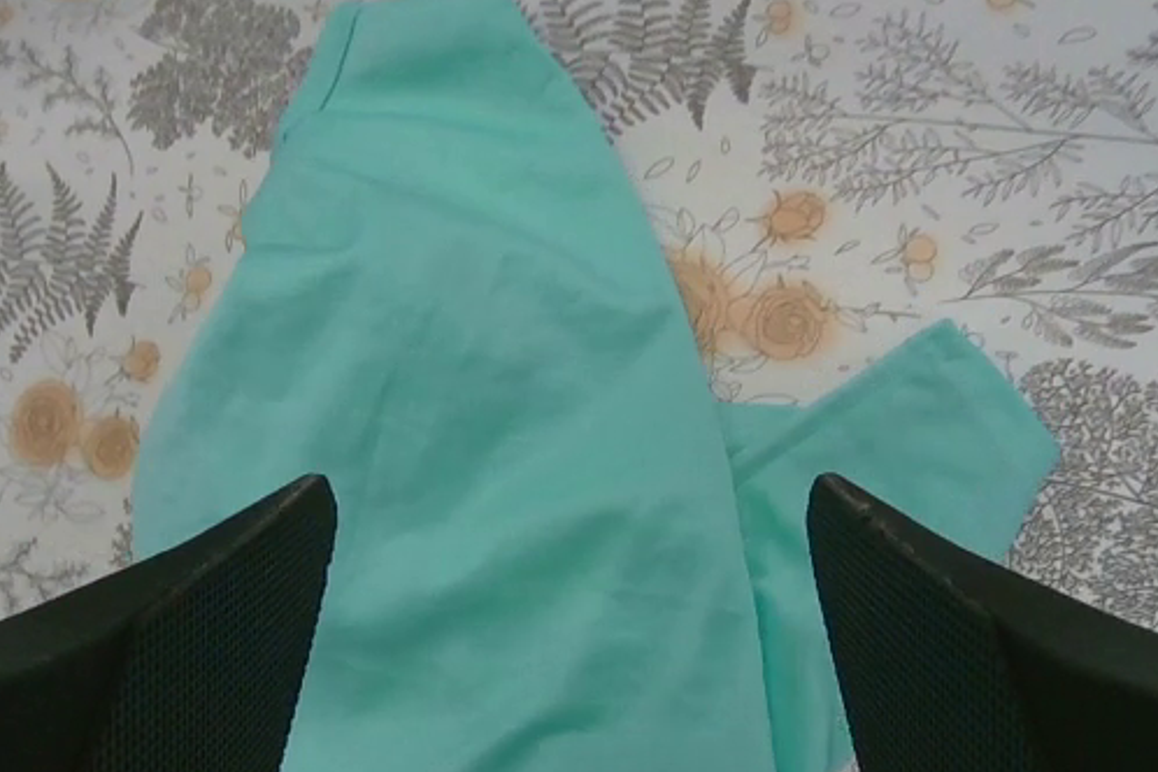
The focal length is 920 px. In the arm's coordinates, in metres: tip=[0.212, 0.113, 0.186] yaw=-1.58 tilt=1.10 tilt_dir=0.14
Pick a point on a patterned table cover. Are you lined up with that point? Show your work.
Patterned table cover: at (977, 63)
Going straight down, the gripper lands at: (718, 530)
Error right in the image ≈ 0.095 m
Error up in the image ≈ 0.163 m
Image right, in the arm's axes = (cos(yaw), sin(yaw)) = (cos(-1.58), sin(-1.58)) = (-0.009, -1.000)
Image up, in the arm's axes = (-sin(yaw), cos(yaw)) = (1.000, -0.009)
Move = error right * image right + error up * image up = 0.095 * (-0.009, -1.000) + 0.163 * (1.000, -0.009) = (0.162, -0.096) m
New position = tip + move = (0.212, 0.113) + (0.162, -0.096) = (0.374, 0.017) m
Length of the move = sqrt(0.162^2 + (-0.096)^2) = 0.188 m
Lined up (within 0.02 m)? 0.188 >= 0.02, so no
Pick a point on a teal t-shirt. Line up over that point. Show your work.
Teal t-shirt: at (568, 668)
Going straight down, the gripper lands at: (718, 530)
Error right in the image ≈ -0.052 m
Error up in the image ≈ -0.044 m
Image right, in the arm's axes = (cos(yaw), sin(yaw)) = (cos(-1.58), sin(-1.58)) = (-0.009, -1.000)
Image up, in the arm's axes = (-sin(yaw), cos(yaw)) = (1.000, -0.009)
Move = error right * image right + error up * image up = -0.052 * (-0.009, -1.000) + (-0.044) * (1.000, -0.009) = (-0.044, 0.052) m
New position = tip + move = (0.212, 0.113) + (-0.044, 0.052) = (0.168, 0.165) m
Length of the move = sqrt((-0.044)^2 + 0.052^2) = 0.068 m
Lined up before moving (within 0.02 m)? 0.068 >= 0.02, so no
